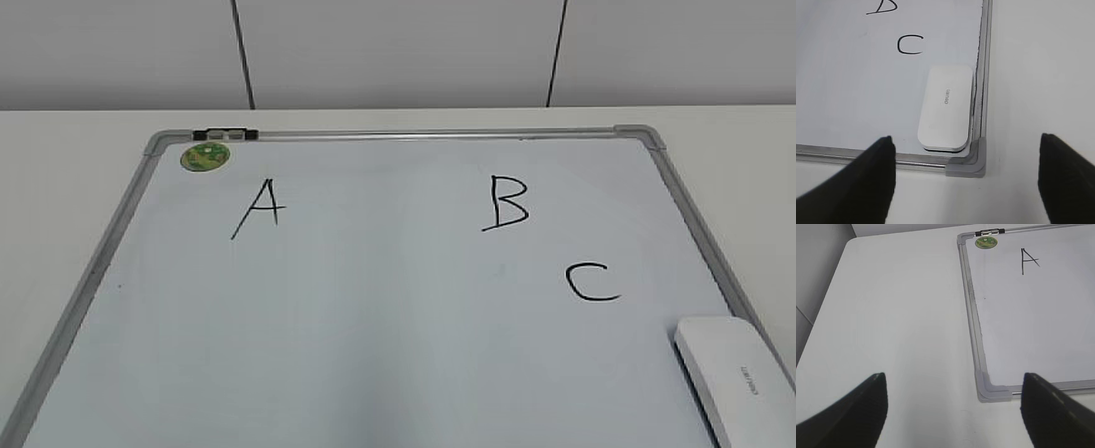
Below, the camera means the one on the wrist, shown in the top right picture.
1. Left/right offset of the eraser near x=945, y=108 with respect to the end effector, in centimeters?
left 2.3 centimeters
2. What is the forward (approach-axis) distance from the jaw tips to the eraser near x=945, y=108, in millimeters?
around 226 millimeters
